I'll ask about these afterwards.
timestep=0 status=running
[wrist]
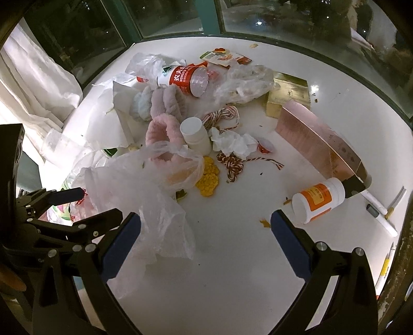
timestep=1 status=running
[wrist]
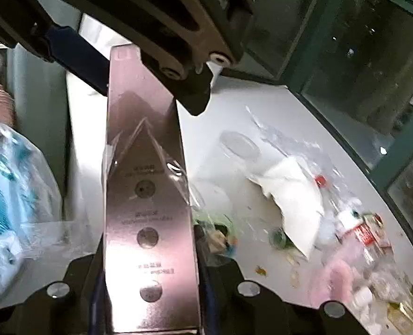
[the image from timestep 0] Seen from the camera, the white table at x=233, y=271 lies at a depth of 170 millimeters.
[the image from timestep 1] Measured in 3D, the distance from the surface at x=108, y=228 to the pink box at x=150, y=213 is 15 millimeters.
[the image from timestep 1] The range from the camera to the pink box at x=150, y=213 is 95 millimeters.
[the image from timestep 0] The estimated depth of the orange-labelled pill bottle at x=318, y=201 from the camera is 148 millimeters.
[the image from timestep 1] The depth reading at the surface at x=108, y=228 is 91 millimeters.
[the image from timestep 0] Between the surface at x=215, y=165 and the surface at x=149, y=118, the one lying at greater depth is the surface at x=149, y=118.
